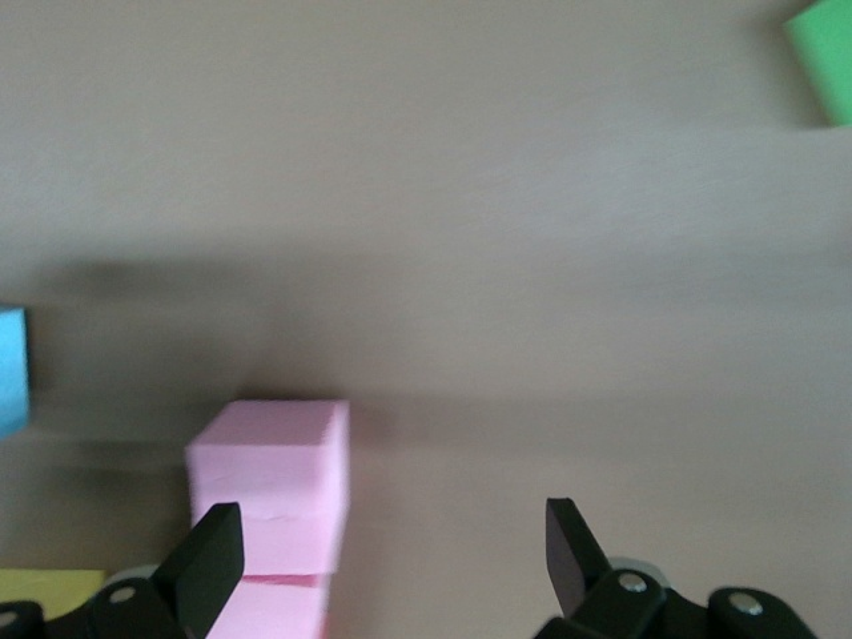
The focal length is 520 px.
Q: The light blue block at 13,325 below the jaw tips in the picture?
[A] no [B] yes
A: A
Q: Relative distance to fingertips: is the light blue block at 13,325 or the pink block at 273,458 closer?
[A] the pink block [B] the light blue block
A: A
